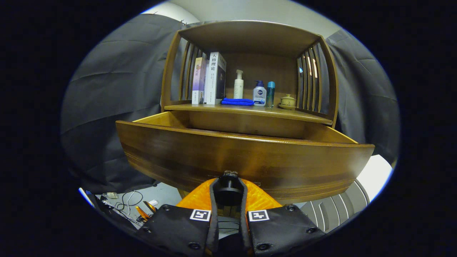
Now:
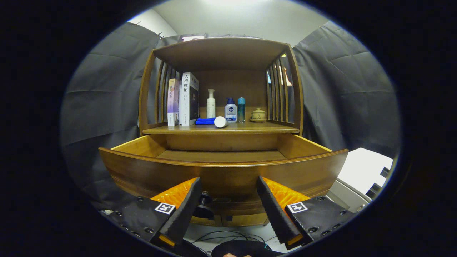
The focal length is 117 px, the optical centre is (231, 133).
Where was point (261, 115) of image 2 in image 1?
[291, 102]
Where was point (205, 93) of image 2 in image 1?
[233, 74]
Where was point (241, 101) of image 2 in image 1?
[271, 85]
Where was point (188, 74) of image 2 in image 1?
[216, 54]
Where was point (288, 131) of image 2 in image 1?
[319, 120]
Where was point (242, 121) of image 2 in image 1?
[271, 106]
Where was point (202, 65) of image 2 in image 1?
[230, 47]
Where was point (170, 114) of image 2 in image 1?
[195, 92]
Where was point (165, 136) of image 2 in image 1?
[188, 113]
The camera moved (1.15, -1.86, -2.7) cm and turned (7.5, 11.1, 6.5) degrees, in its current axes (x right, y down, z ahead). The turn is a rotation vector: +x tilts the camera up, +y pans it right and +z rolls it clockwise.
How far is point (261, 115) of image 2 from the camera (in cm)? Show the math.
Match in image 1: (291, 102)
Lens distortion: too large to triangulate
Estimated depth ≈ 56.1 cm
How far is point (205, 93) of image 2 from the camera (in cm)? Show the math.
Match in image 1: (233, 74)
Lens distortion: too large to triangulate
Estimated depth ≈ 63.7 cm
